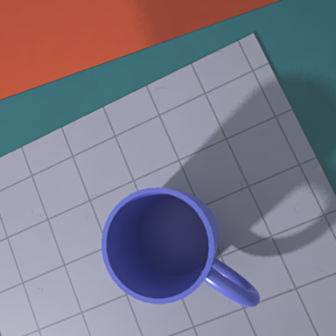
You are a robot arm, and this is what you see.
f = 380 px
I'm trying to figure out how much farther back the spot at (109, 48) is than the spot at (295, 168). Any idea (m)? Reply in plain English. Taking the spot at (295, 168) as the reference, the spot at (109, 48) is farther away by 0.917 meters.
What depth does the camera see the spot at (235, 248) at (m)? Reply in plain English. In this image, the depth of the spot at (235, 248) is roughly 0.293 meters.
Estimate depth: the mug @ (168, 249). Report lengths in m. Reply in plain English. Seen from the camera, the mug @ (168, 249) lies at a depth of 0.297 meters.
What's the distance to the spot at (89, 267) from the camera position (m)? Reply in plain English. From the lens, the spot at (89, 267) is about 0.310 meters away.
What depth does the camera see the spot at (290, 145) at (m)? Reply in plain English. Along the camera's viewing axis, the spot at (290, 145) is 0.293 meters out.
